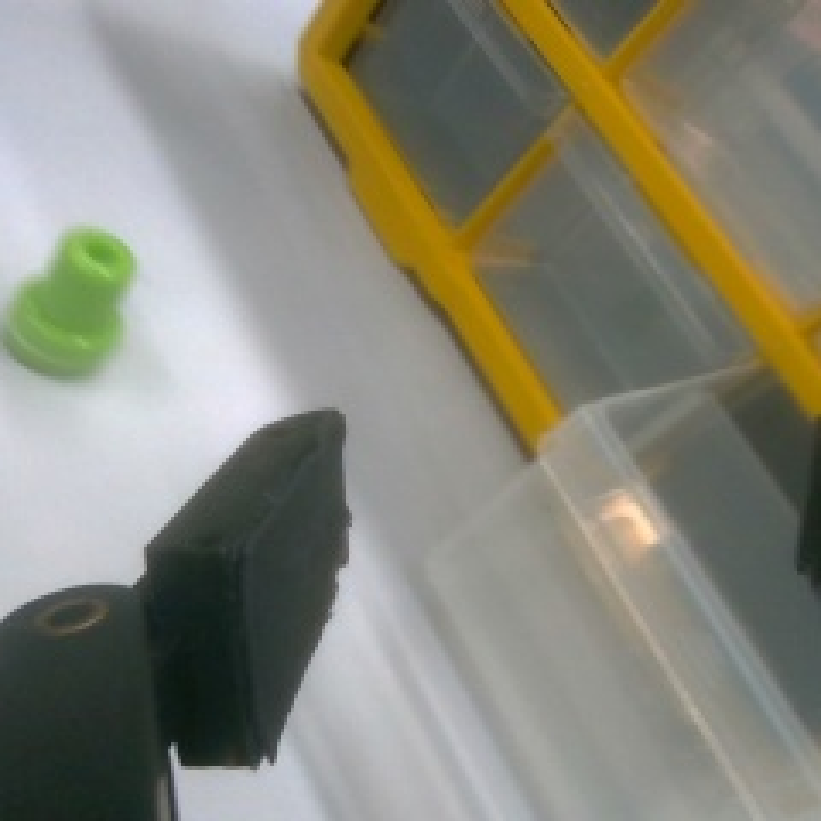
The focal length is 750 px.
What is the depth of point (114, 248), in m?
0.186
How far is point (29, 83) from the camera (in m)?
0.251
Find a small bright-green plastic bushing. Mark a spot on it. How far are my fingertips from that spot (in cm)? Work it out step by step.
Where the fingertips would meet: pixel (563, 454), depth ~ 11.2 cm
Small bright-green plastic bushing: pixel (66, 323), depth ~ 18.7 cm
Ahead = object depth - fingertip depth = 18.7 - 11.2 = 7.5 cm
Right of the fingertips ~ -12.0 cm
Down from the fingertips ~ -2.9 cm
Distance = sqrt(ahead**2 + right**2 + down**2) = sqrt(7.5**2 + (-12.0)**2 + (-2.9)**2) = 14.4 cm
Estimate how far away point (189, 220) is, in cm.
26.5
